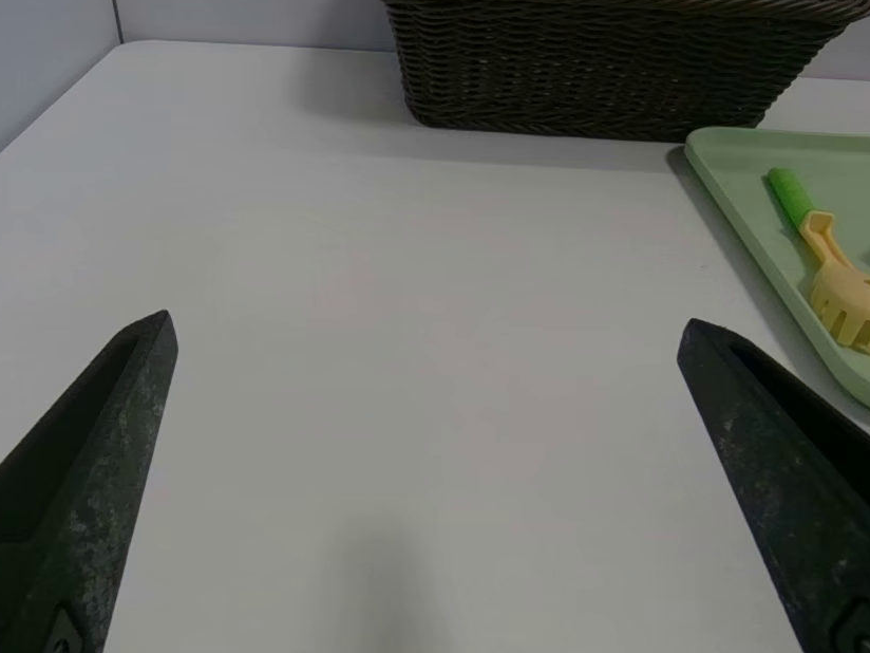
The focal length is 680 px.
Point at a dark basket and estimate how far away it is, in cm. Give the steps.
Location: (618, 54)
Endpoints: (397, 56), (815, 56)
Size in the image = 815 − 397 = 418 px
Real size ≈ 24.7 cm
Distance from the camera = focal length × real size ÷ size in the image = 680 × 24.7 ÷ 418 = 40.2 cm
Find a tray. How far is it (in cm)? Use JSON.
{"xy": [859, 391], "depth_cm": 26.3}
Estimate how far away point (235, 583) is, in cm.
19.9
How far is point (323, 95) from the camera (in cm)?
49.8
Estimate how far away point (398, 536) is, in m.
0.214
